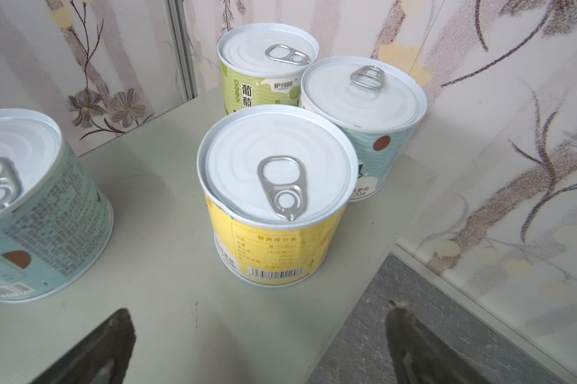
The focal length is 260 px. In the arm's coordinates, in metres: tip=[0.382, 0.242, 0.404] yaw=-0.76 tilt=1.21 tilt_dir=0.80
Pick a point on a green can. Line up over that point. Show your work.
Green can: at (268, 54)
Spot straight below the gripper: (253, 350)
Offset right in the image ~ 0.008 m
Offset up in the image ~ 0.164 m
Image right, in the arm's axes = (cos(yaw), sin(yaw)) = (cos(-0.76), sin(-0.76)) = (0.725, -0.689)
Image up, in the arm's axes = (-sin(yaw), cos(yaw)) = (0.689, 0.725)
Move = offset right * image right + offset up * image up = 0.008 * (0.725, -0.689) + 0.164 * (0.689, 0.725) = (0.119, 0.113) m
Goal = tip + move = (0.382, 0.242) + (0.119, 0.113) = (0.501, 0.355) m
Distance to move = sqrt(0.119**2 + 0.113**2) = 0.164 m
Lined up to begin with (within 0.02 m)? 0.164 >= 0.02, so no
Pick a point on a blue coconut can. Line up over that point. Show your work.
Blue coconut can: at (1, 214)
Spot straight below the gripper: (253, 350)
Offset right in the image ~ -0.103 m
Offset up in the image ~ 0.034 m
Image right, in the arm's axes = (cos(yaw), sin(yaw)) = (cos(-0.76), sin(-0.76)) = (0.725, -0.689)
Image up, in the arm's axes = (-sin(yaw), cos(yaw)) = (0.689, 0.725)
Move = offset right * image right + offset up * image up = -0.103 * (0.725, -0.689) + 0.034 * (0.689, 0.725) = (-0.051, 0.096) m
Goal = tip + move = (0.382, 0.242) + (-0.051, 0.096) = (0.331, 0.338) m
Distance to move = sqrt((-0.051)**2 + 0.096**2) = 0.109 m
Lined up to begin with (within 0.02 m)? 0.109 >= 0.02, so no
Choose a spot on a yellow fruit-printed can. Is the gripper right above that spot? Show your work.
Yellow fruit-printed can: at (276, 157)
Spot straight below the gripper: (253, 350)
Offset right in the image ~ 0.009 m
Offset up in the image ~ 0.064 m
Image right, in the arm's axes = (cos(yaw), sin(yaw)) = (cos(-0.76), sin(-0.76)) = (0.725, -0.689)
Image up, in the arm's axes = (-sin(yaw), cos(yaw)) = (0.689, 0.725)
Move = offset right * image right + offset up * image up = 0.009 * (0.725, -0.689) + 0.064 * (0.689, 0.725) = (0.051, 0.040) m
Goal = tip + move = (0.382, 0.242) + (0.051, 0.040) = (0.433, 0.282) m
Distance to move = sqrt(0.051**2 + 0.040**2) = 0.065 m
Lined up (within 0.02 m)? 0.065 >= 0.02, so no
